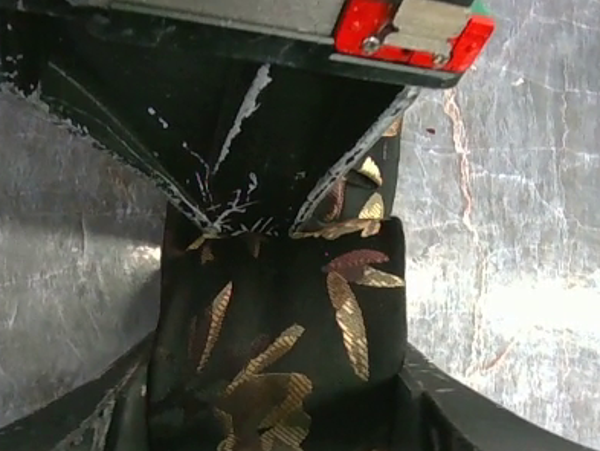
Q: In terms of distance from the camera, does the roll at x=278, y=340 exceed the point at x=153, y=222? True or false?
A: false
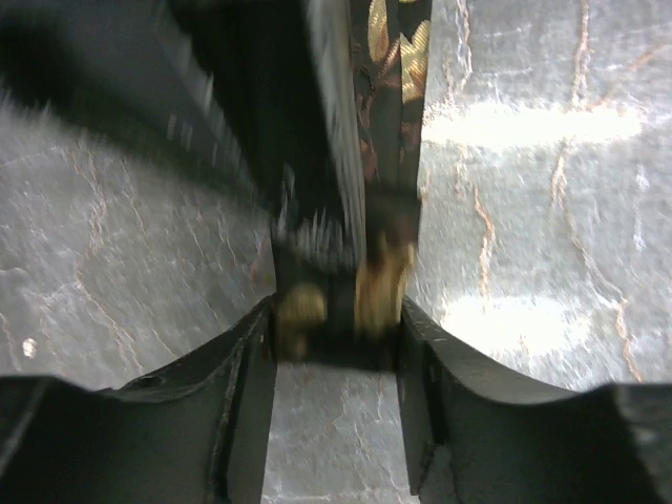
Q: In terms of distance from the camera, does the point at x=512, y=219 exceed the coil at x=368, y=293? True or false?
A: true
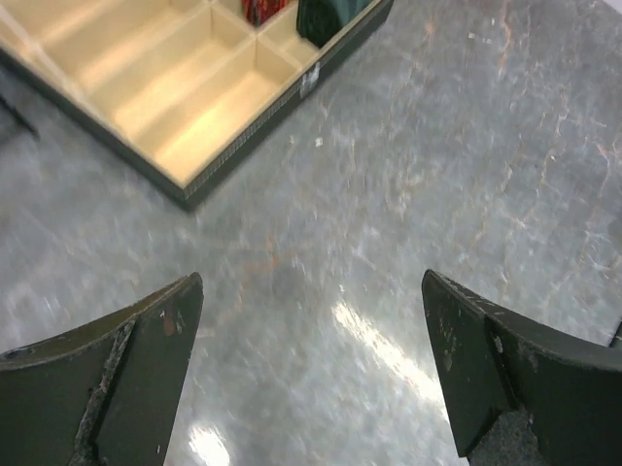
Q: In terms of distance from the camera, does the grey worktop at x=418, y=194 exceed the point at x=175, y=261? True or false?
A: true
